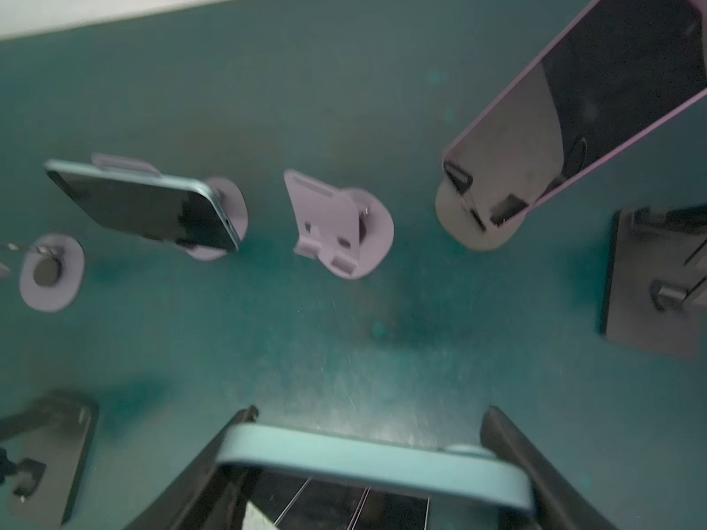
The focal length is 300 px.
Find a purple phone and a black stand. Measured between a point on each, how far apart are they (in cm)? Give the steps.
Purple phone: at (638, 58), depth: about 15.5 cm
Black stand: at (58, 420), depth: about 29.9 cm
Difference across the image: about 51.8 cm
Depth difference = 29.9 - 15.5 = 14.4 cm
Distance = sqrt(difference across the image^2 + depth difference^2) = sqrt(51.8^2 + 14.4^2) = 53.8 cm
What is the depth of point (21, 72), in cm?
40.1
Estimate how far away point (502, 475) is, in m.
0.060
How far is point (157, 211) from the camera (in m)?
0.244
